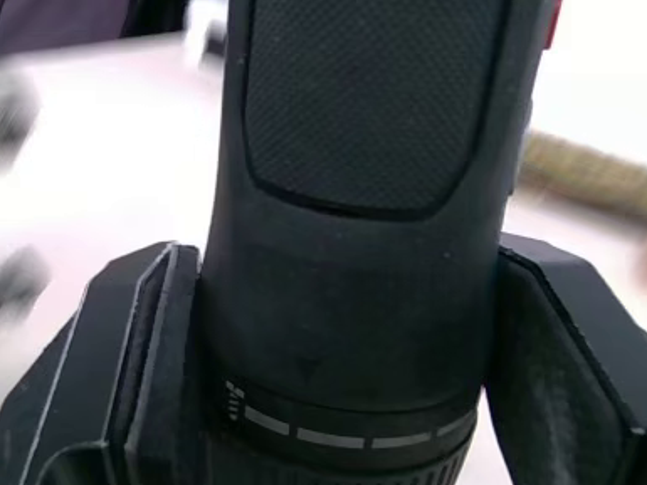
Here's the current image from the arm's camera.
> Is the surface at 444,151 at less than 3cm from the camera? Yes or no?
No
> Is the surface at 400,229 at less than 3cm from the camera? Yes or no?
No
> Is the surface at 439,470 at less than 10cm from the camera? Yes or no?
Yes
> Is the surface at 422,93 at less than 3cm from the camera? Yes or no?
No
